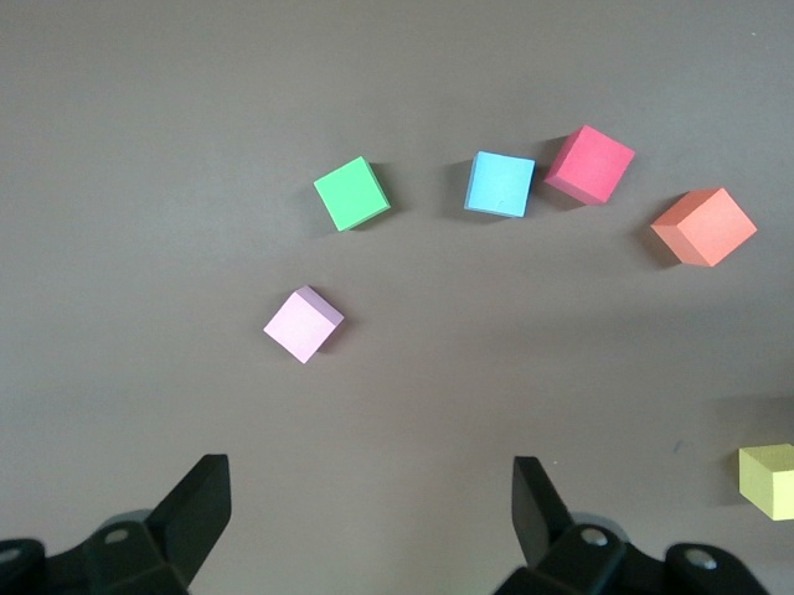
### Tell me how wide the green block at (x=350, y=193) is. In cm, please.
around 6.3 cm

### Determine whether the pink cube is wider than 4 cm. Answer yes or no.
yes

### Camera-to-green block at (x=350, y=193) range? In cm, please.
around 52.1 cm

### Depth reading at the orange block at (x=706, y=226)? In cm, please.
around 50.8 cm

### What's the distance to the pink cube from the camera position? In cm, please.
around 54.8 cm

